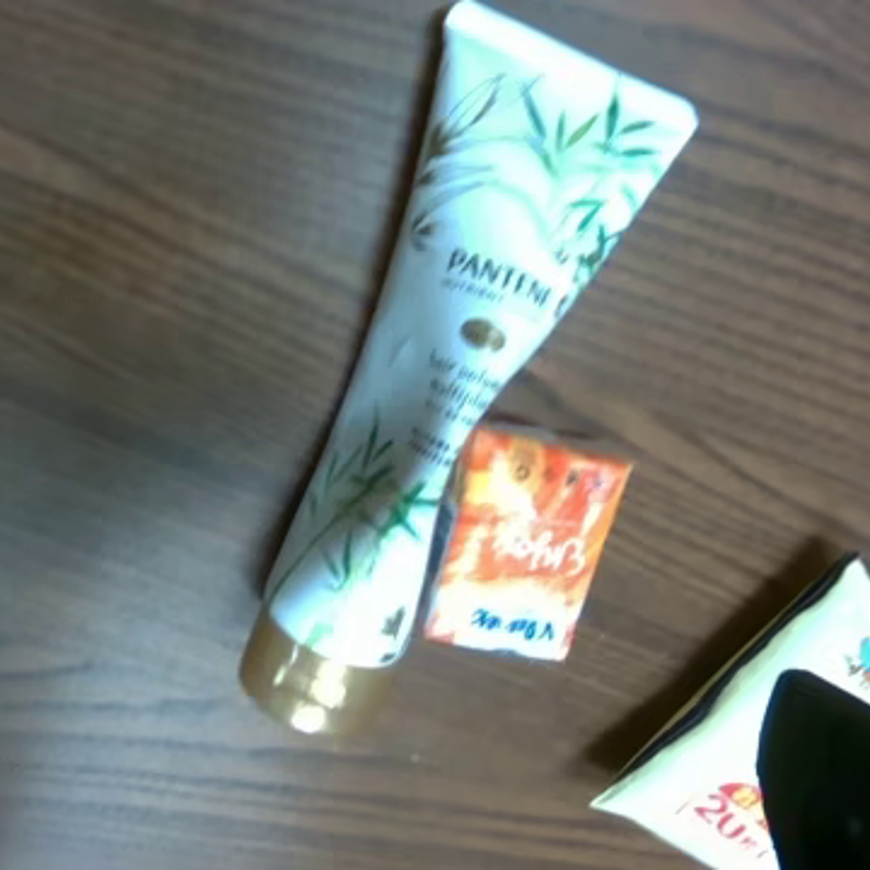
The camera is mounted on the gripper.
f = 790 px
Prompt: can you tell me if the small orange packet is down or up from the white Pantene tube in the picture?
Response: down

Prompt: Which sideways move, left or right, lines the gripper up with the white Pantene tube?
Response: right

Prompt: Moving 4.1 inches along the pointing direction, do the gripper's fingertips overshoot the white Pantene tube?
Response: Nope.

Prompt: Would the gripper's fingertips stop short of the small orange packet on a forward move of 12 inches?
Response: Nope.

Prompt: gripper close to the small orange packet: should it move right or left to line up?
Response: right

